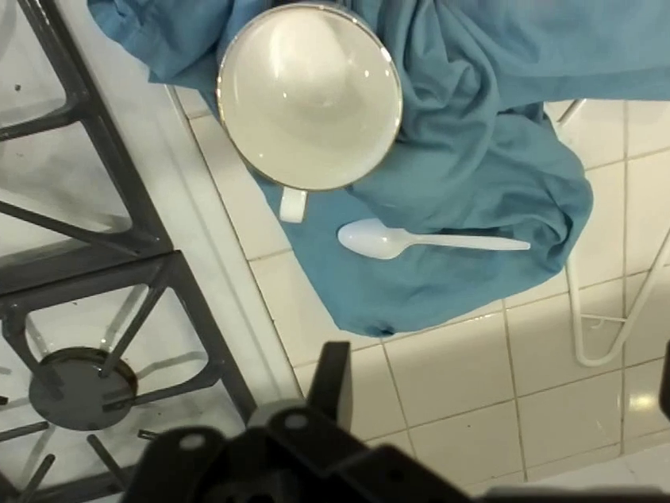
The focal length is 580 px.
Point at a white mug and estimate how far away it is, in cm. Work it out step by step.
Position in the image: (309, 94)
Edges: (236, 148), (382, 45)
Apparent size = √((382 - 236)² + (148 - 45)²) = 179 px
True size ≈ 9.0 cm
Distance = focal length × true size / apparent size = 580 × 9.0 / 179 = 29.2 cm
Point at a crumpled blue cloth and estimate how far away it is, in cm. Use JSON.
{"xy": [429, 293], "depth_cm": 43.5}
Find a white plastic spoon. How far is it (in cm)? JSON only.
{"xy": [376, 238], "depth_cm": 42.4}
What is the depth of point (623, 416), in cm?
61.8
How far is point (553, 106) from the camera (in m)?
0.417
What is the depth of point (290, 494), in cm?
11.4
